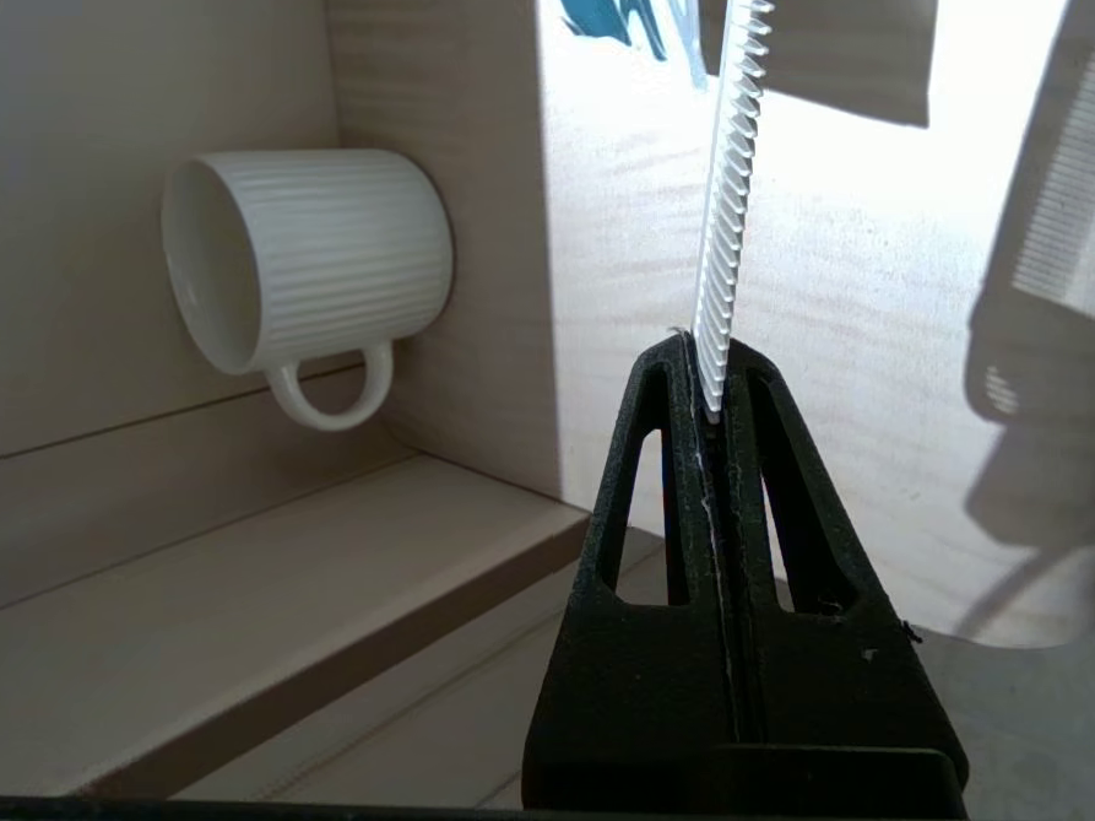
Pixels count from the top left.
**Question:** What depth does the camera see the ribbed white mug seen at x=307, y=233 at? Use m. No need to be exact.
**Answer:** Maybe 0.32 meters.

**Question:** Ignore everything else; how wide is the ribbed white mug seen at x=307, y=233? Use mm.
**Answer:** 121 millimeters or so.

